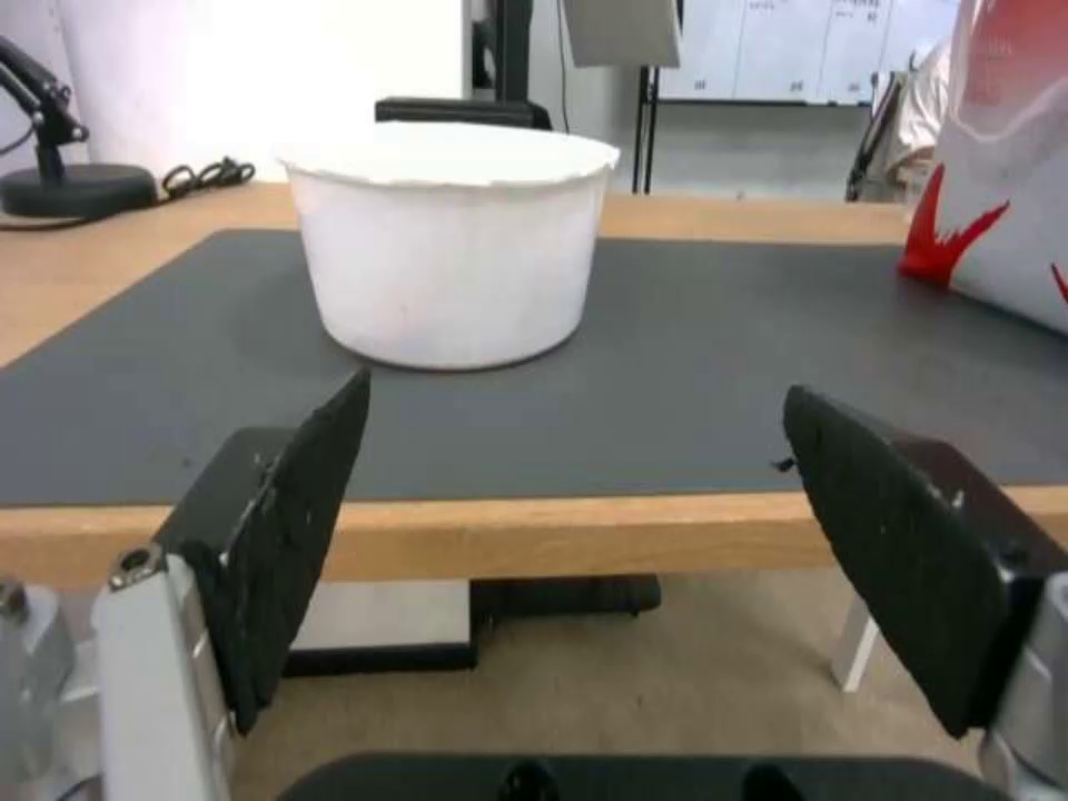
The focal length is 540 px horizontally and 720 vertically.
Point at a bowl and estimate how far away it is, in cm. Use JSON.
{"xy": [445, 261], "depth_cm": 30.5}
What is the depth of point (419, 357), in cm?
33.4
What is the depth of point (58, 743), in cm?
7.4
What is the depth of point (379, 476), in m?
0.26
